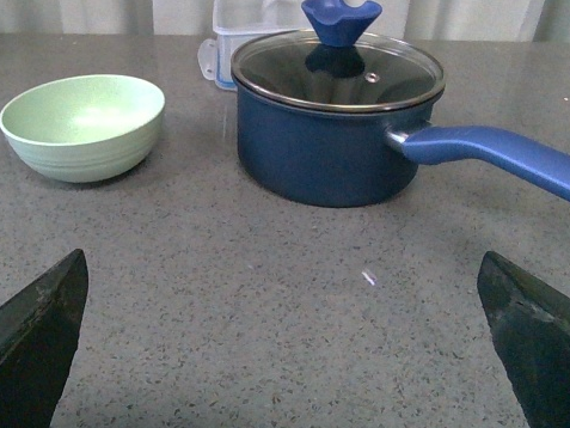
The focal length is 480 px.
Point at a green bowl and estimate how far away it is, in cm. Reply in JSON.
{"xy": [84, 127], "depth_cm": 45.5}
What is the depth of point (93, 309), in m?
0.287
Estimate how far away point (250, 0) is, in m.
0.724
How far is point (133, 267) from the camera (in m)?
0.317
